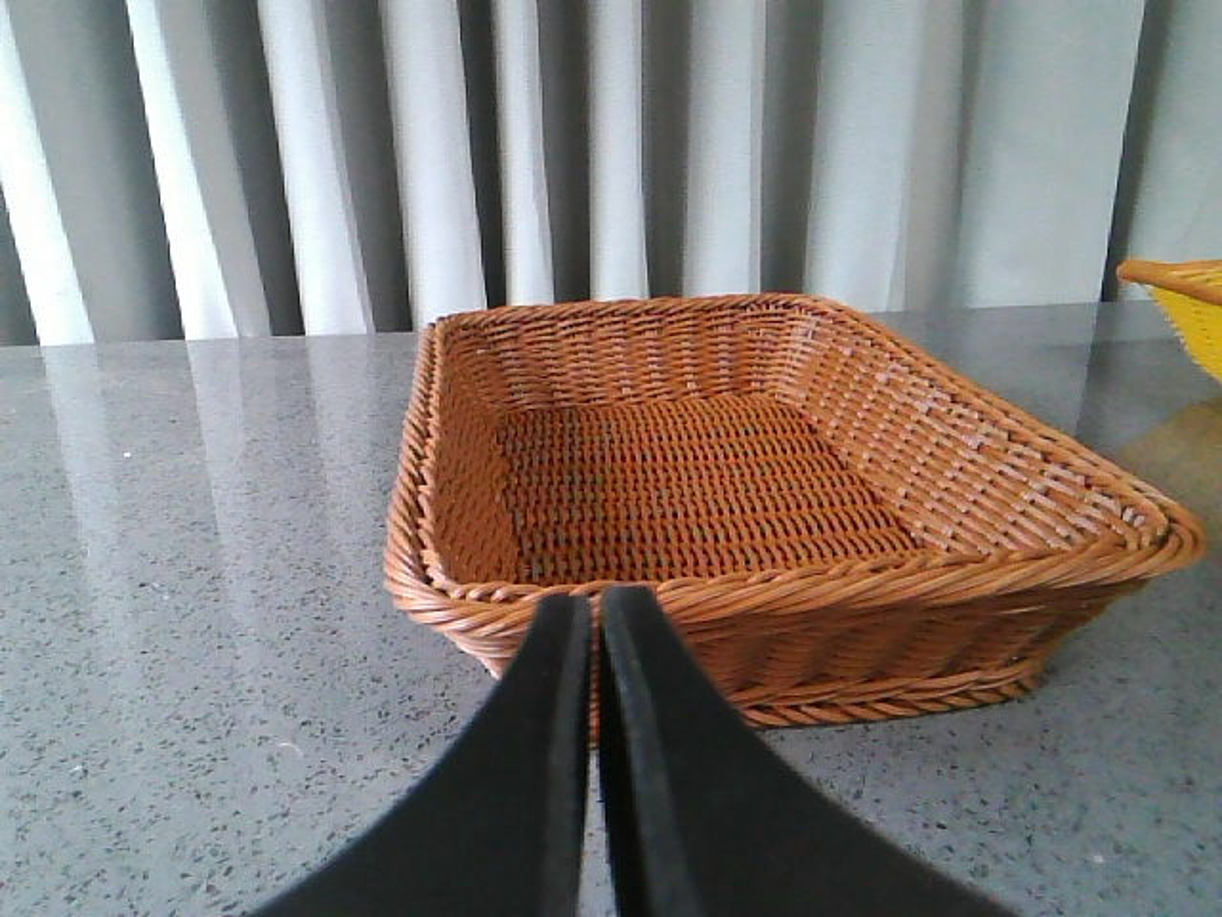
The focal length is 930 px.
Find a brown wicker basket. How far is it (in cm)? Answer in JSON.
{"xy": [802, 583], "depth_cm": 24.6}
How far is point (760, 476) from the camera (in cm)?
45.0
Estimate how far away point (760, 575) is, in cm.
25.0
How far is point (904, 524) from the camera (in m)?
0.400
